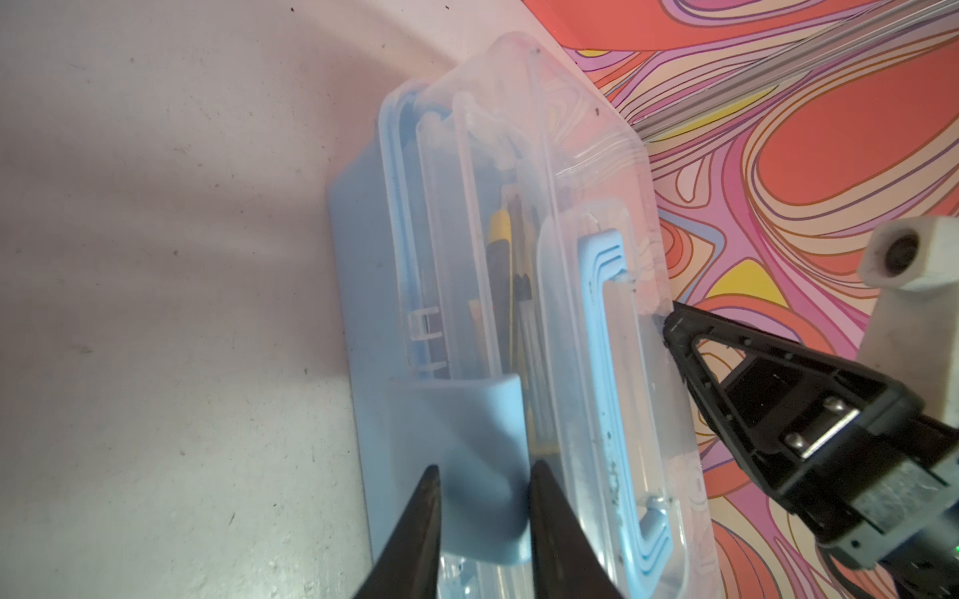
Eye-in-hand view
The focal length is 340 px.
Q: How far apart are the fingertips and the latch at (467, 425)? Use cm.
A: 2.0 cm
